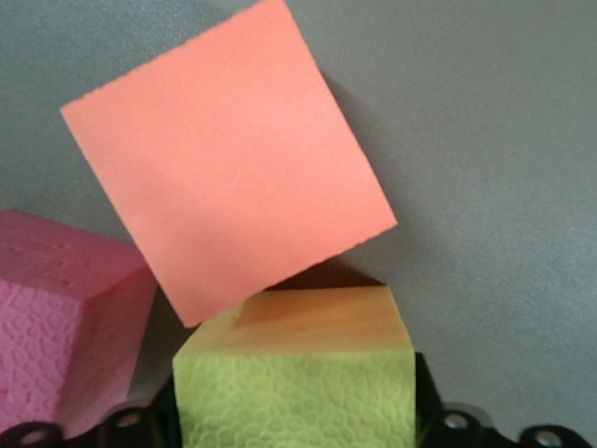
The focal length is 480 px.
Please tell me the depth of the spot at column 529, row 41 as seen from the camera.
0.163 metres
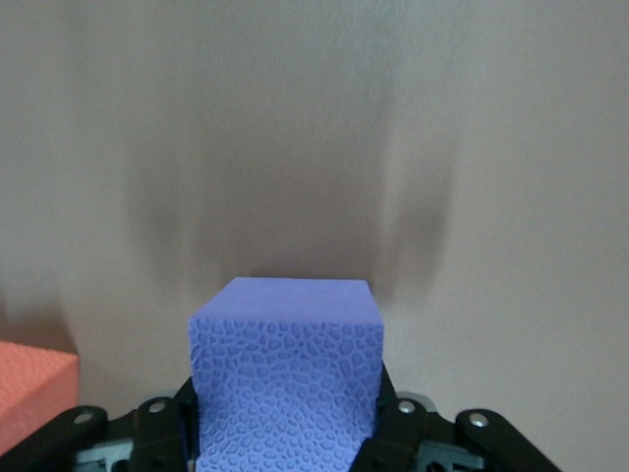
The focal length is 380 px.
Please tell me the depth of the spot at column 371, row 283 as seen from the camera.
0.175 metres
